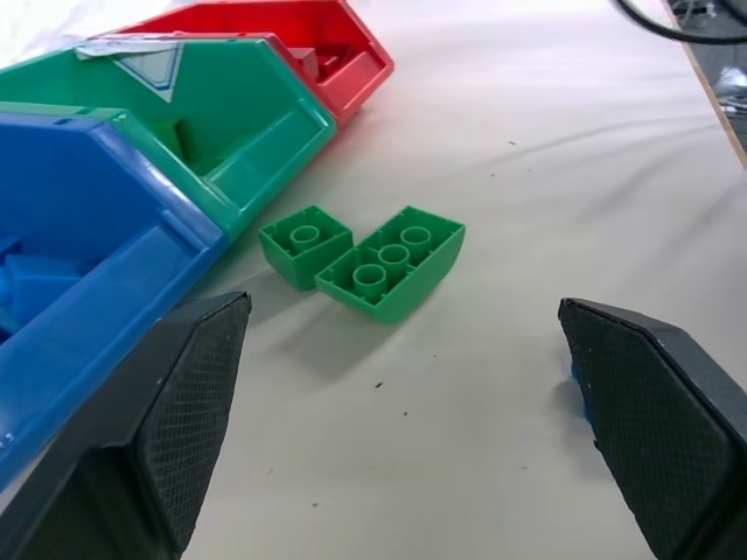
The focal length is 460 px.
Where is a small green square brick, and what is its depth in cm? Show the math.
Pixel: (307, 239)
Opposite edges: (275, 270), (328, 215)
Span in pixels = sqrt((328 - 275)^2 + (270 - 215)^2) = 76 px
True span: about 3.5 cm
Depth = focal length * true span / span in pixels = 460 * 3.5 / 76 = 21.2 cm
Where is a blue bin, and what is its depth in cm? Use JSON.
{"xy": [167, 242], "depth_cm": 17.6}
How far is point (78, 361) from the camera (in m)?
0.141
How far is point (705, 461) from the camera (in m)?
0.061
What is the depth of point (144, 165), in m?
0.177
